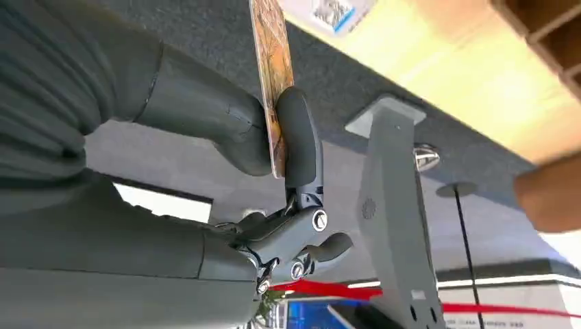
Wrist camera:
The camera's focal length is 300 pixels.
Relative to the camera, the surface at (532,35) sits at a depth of 0.13 m.
